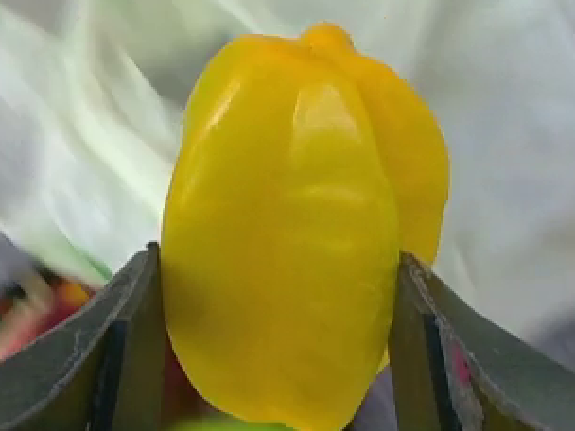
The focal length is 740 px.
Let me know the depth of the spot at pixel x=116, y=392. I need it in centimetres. About 9.9cm.
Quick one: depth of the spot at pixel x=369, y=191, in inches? About 5.4in.
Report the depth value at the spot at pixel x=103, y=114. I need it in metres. About 0.254m.
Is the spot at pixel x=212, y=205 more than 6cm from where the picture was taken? Yes.
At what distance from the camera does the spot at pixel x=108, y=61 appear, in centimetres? About 26.3cm.
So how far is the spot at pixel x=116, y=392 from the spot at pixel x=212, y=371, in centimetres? About 5.6cm.
